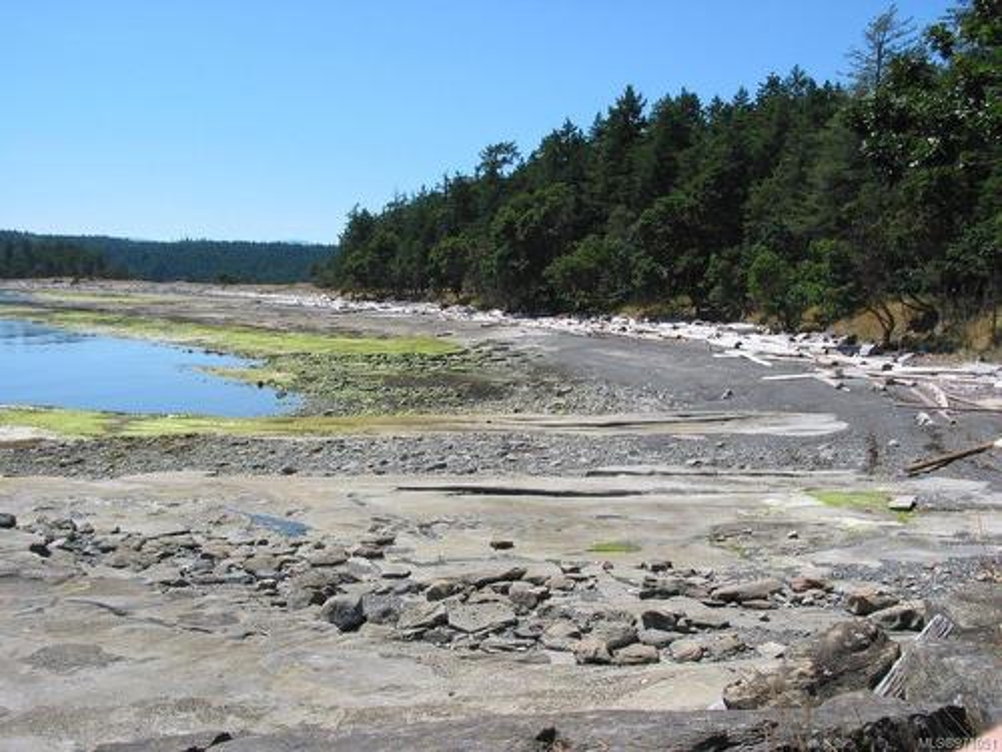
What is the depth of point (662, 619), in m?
8.71
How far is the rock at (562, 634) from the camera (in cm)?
853.1
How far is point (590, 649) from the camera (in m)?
7.99
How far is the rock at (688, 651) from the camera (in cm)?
789.5
